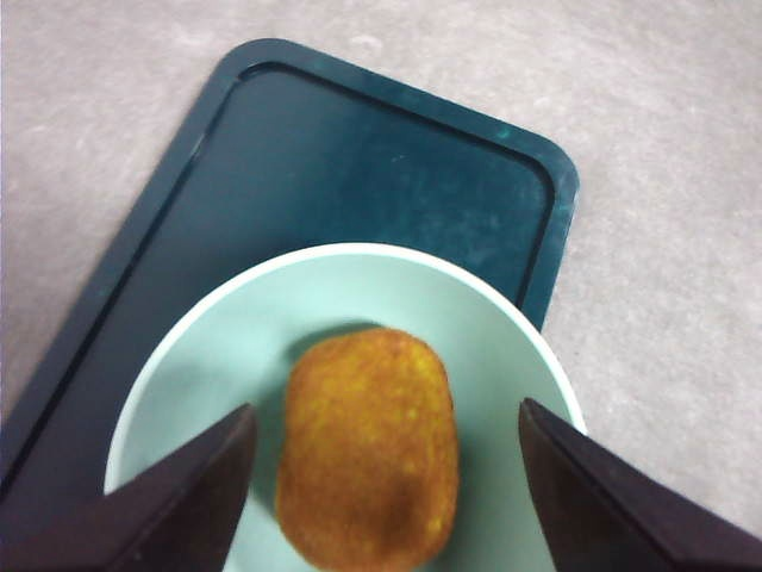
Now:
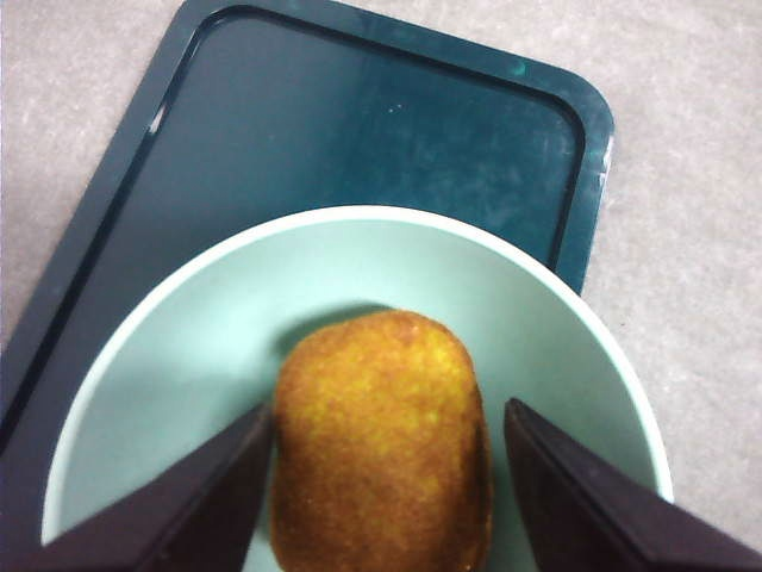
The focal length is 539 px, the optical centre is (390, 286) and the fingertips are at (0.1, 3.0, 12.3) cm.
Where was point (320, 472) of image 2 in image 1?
[321, 453]
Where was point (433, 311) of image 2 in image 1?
[417, 330]
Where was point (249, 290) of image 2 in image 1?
[271, 306]
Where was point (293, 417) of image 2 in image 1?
[301, 409]
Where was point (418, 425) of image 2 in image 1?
[401, 419]
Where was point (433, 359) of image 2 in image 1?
[415, 368]
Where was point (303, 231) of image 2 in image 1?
[314, 262]
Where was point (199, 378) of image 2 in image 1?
[225, 376]
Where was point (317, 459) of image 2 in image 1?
[319, 443]
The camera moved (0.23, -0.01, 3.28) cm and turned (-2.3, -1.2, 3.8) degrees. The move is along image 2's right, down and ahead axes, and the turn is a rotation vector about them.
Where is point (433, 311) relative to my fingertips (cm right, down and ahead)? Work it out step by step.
Same point in image 1: (417, 330)
Lens distortion: small
Corrected for the turn = (417, 330) rotated by (2.3, 1.2, -3.8) degrees = (430, 306)
Shift in y = 306 - 311 = -5 px, too small to triangulate
Depth by eye ≈ 14.4 cm
Right of the camera = (x - centre x) * depth / focal length = (433 - 390) * 14.4 / 539 = 1.1 cm
Down from the camera = (y - centre y) * depth / focal length = (311 - 286) * 14.4 / 539 = 0.7 cm
Offset = (right, down, depth) - fingertips = (1.1, 0.7, 14.4) - (0.1, 3.0, 12.3) = (1.0, -2.3, 2.1) cm
Would closing now pinch that exact spot? no
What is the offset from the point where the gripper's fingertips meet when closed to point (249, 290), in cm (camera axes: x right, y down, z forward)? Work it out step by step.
Same point in image 1: (271, 306)
Lens distortion: small
Corrected for the turn = (271, 306) rotated by (2.3, 1.2, -3.8) degrees = (284, 292)
Shift in x = 284 - 249 = 35 px
Pixels from centre = 284 - 390 = -106 px
Depth = (focal length * move right - pixels from centre * move ahead) / shift = (539 * 0.23 - (-106) * 3.28) / 35 = (123.97 - (-347.68)) / 35 = 471.65 / 35 = 13.5 cm
Right of the camera = (x - centre x) * depth / focal length = (249 - 390) * 13.5 / 539 = -3.5 cm
Down from the camera = (y - centre y) * depth / focal length = (290 - 286) * 13.5 / 539 = 0.1 cm
Offset = (right, down, depth) - fingertips = (-3.5, 0.1, 13.5) - (0.1, 3.0, 12.3) = (-3.6, -2.9, 1.2) cm
Would closing now pinch that exact spot? no
